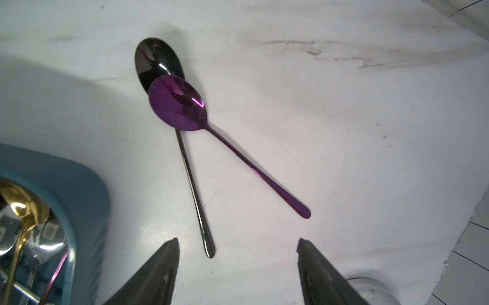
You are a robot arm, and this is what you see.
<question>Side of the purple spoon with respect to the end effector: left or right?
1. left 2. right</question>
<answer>1</answer>
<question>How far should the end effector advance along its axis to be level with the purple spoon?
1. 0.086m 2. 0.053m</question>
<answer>1</answer>
